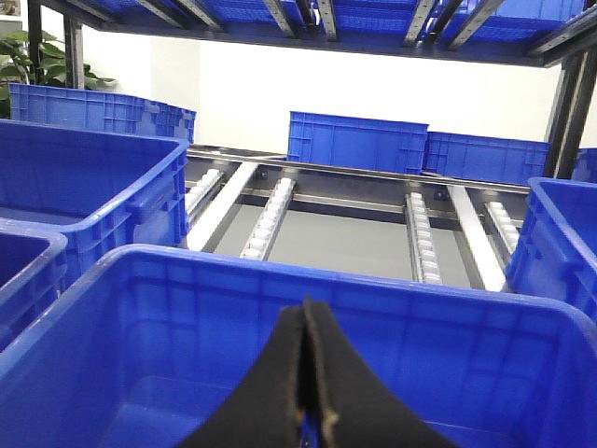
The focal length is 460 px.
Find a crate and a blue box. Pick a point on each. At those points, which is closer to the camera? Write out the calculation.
Crate: at (104, 177), depth ≈ 75.0 cm
Blue box: at (380, 145), depth ≈ 126.3 cm
Comparison: 75.0 < 126.3
Closer to the camera: crate
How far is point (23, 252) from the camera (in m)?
0.442
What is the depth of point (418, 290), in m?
0.398
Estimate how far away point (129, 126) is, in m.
1.360
